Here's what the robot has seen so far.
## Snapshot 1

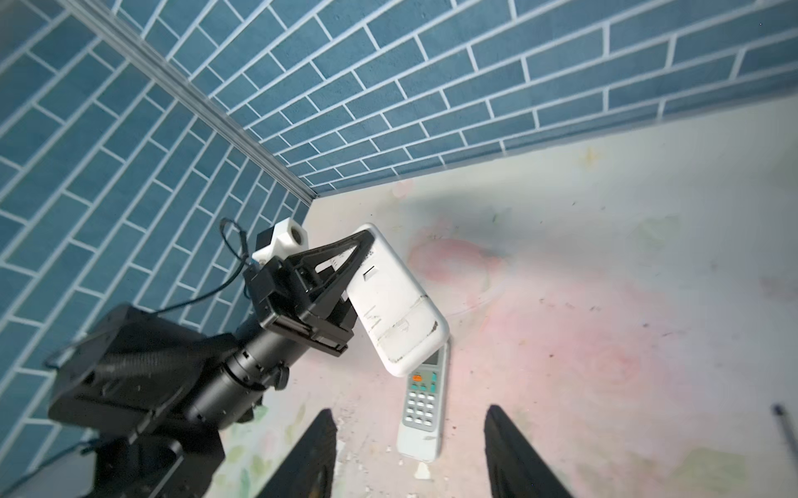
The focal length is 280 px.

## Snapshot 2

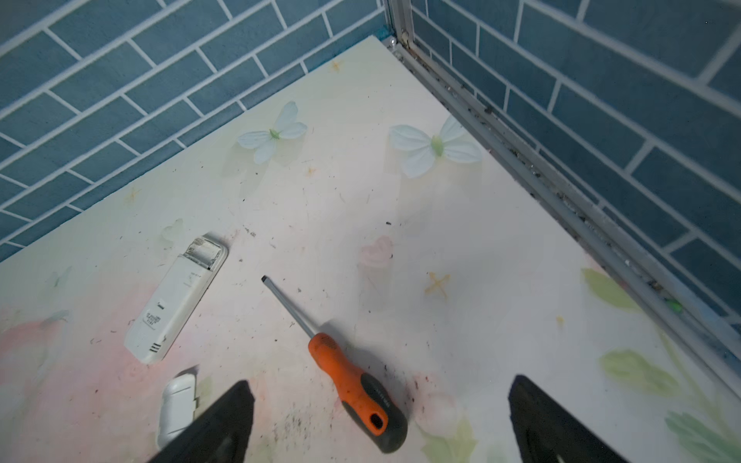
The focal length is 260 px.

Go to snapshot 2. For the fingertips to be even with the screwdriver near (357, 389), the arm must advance 6.6 cm.
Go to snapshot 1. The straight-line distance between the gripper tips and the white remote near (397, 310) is 12.5 cm.
